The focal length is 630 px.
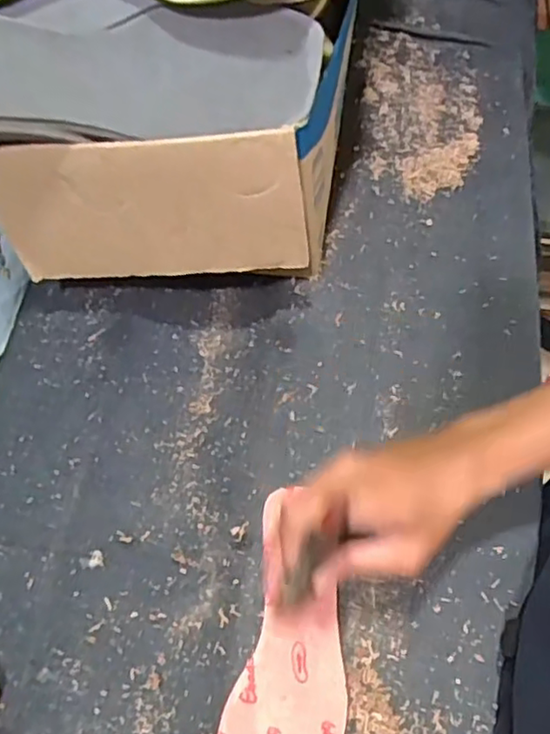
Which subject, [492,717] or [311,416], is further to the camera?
[311,416]

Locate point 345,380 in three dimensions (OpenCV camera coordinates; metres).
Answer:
(0.061, 0.013, 0.534)

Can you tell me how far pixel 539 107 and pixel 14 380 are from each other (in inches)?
35.32

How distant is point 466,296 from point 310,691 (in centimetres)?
35.3

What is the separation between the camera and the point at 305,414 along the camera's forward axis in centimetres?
52.5

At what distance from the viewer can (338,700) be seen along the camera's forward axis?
0.421 m

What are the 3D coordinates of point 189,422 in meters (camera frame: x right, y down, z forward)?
(-0.074, 0.051, 0.562)

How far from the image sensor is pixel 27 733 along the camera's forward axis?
44.2 centimetres

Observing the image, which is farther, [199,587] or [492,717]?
[199,587]

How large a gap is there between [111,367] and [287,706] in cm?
31.2

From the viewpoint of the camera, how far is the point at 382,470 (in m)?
0.367

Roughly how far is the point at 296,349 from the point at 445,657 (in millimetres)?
274

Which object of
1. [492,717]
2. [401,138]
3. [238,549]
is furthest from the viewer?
[401,138]

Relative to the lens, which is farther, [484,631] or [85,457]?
[85,457]

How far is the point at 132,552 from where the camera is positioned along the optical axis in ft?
1.652

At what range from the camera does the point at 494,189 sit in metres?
0.600

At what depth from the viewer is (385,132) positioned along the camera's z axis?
644mm

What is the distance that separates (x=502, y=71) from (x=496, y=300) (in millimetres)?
281

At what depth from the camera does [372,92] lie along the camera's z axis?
2.206 ft

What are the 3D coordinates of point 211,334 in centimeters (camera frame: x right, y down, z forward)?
(-5.8, -2.8, 60.5)

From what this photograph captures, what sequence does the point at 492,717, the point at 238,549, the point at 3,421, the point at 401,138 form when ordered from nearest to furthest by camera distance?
the point at 492,717 < the point at 238,549 < the point at 3,421 < the point at 401,138

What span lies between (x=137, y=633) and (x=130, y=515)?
0.304 feet

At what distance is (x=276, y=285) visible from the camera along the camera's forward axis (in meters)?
0.594
